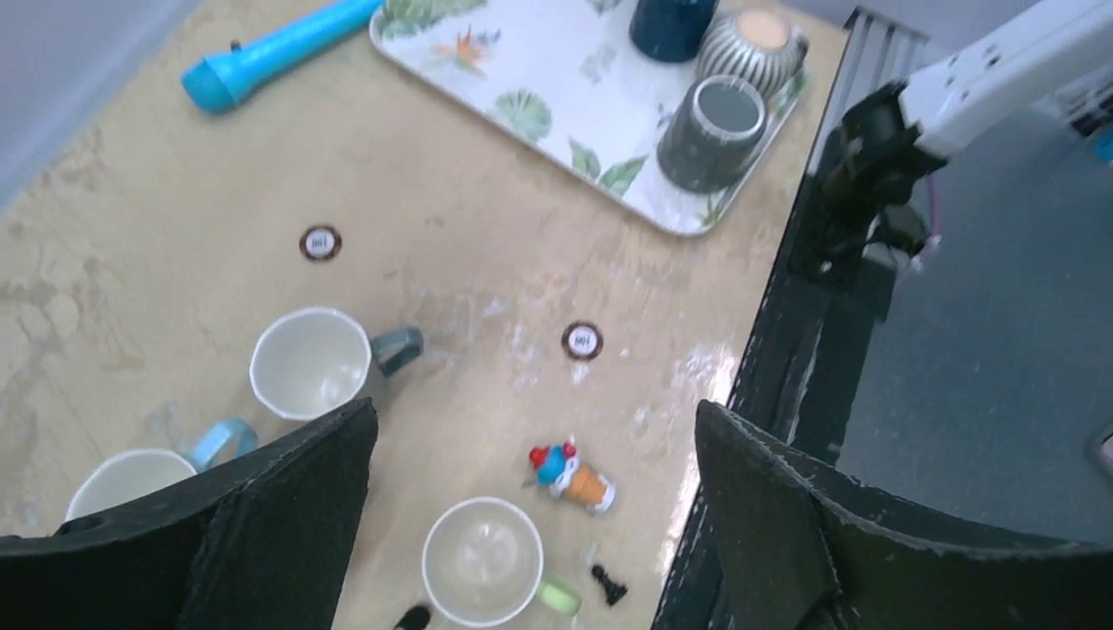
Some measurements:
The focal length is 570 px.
- Which horizontal direction in the camera image points from the mug at (322, 366) toward the ice-cream toy at (574, 482): right or left?
= right
- To tow the mug at (322, 366) toward the nearer side edge of the picture, do you pull it left?
= yes
- Which of the ice-cream toy at (574, 482) or the black pawn at (616, 589) has the larger y coordinate if y increases upward in the image?
= the ice-cream toy
